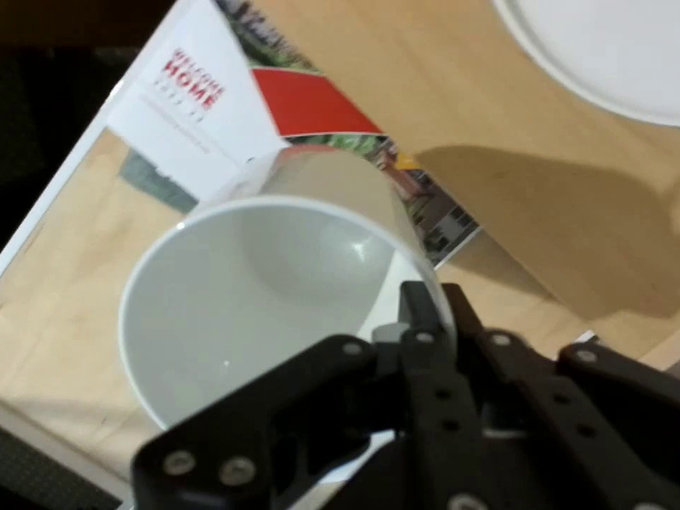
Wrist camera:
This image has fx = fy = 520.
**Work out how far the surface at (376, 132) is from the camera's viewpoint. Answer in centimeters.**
32 centimeters

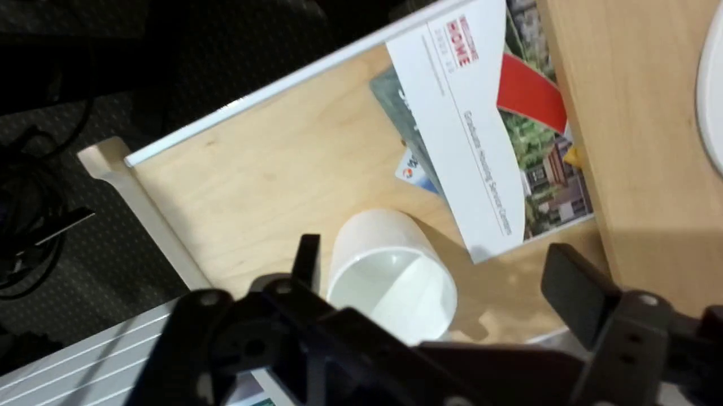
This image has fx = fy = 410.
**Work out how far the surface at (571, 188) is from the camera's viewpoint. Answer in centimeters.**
37 centimeters

